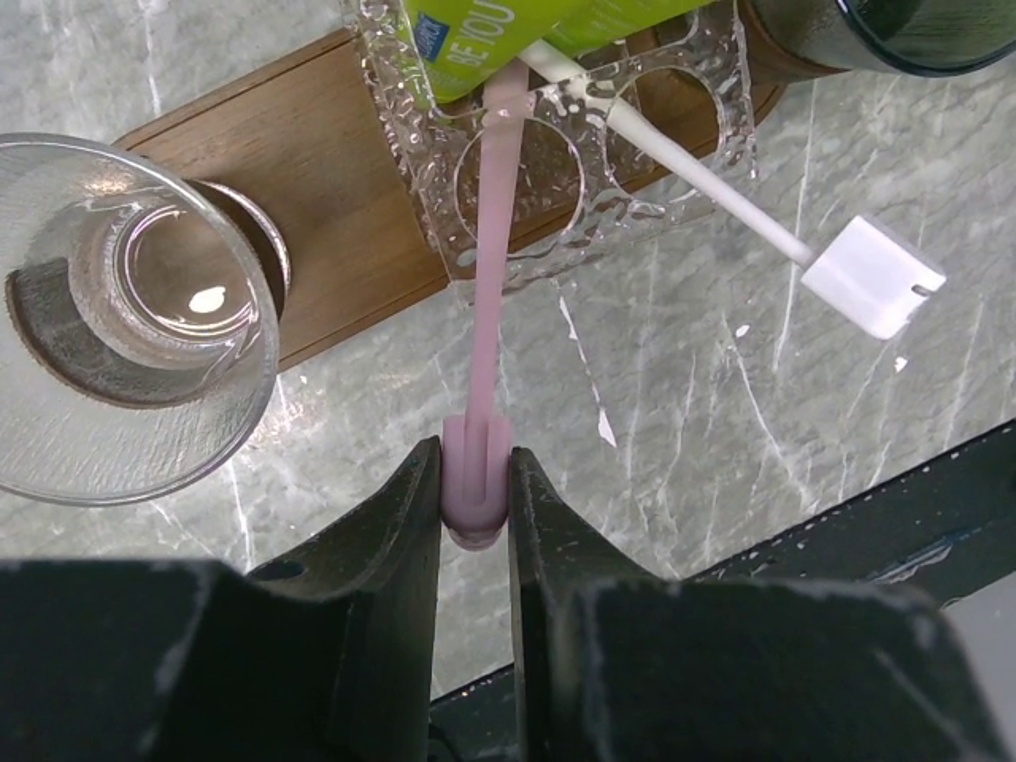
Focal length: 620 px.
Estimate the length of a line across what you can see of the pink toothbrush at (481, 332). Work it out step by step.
True size ≈ 12.2 cm
Edges: (472, 548), (493, 77)
Size in pixels = √((493 - 472)² + (548 - 77)²) = 471 px
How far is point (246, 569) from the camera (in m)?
0.307
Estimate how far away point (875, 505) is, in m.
0.380
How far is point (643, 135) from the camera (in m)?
0.172
